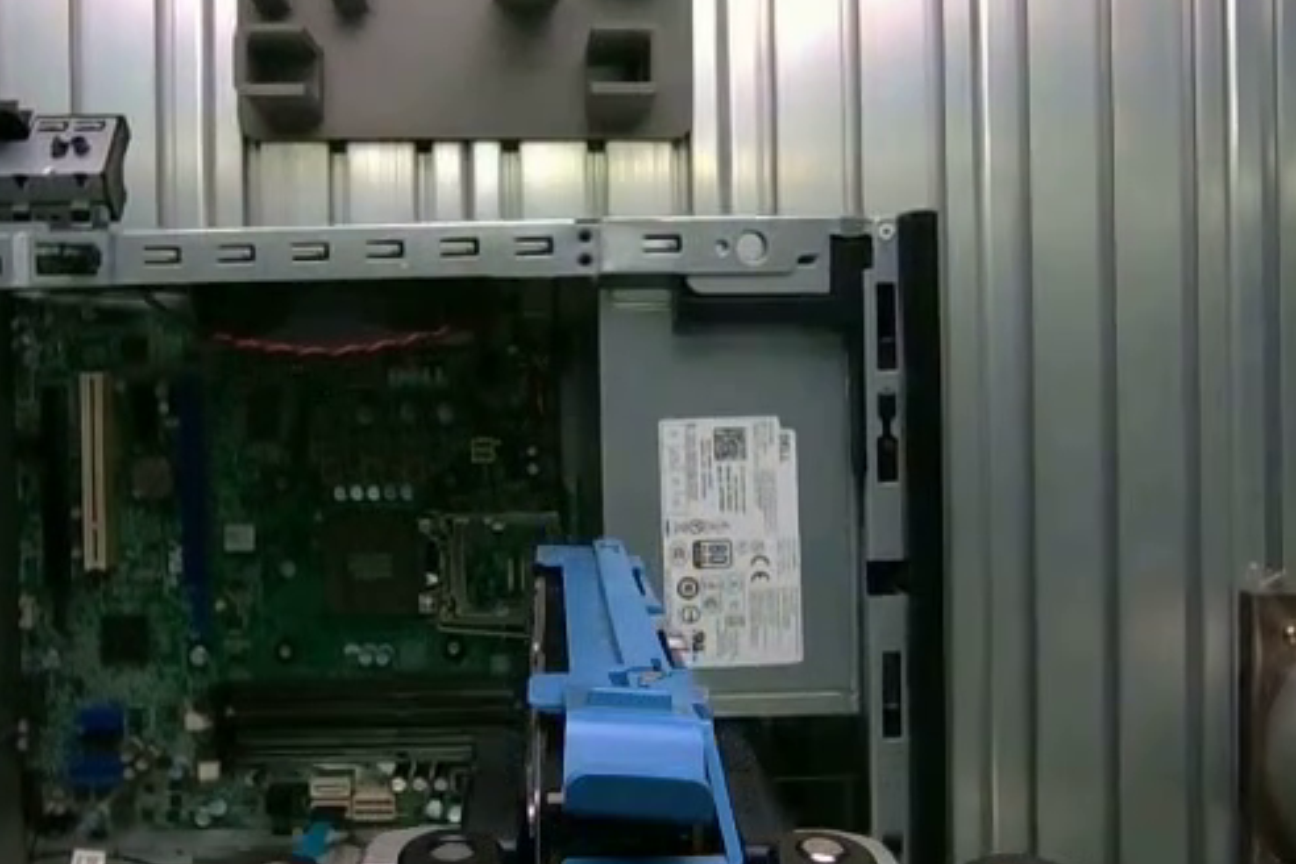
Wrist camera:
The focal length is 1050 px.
Give your best guess for how wide the white sticker at (730, 470) is. -> 1.6 in.
What is the longest dimension of the white sticker at (730, 470)? -> 3.0 in.
